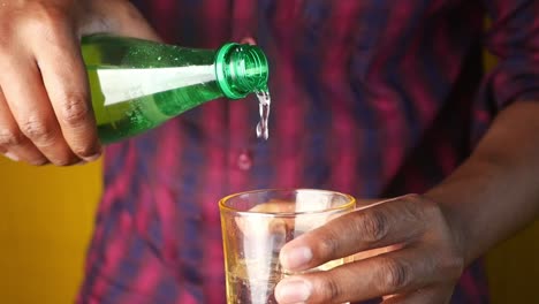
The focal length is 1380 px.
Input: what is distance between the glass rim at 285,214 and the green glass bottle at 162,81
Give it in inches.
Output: 7.3 inches
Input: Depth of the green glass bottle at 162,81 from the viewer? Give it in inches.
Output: 32.2 inches
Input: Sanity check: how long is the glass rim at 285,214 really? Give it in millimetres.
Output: 68 millimetres
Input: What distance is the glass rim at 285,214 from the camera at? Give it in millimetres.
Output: 663 millimetres
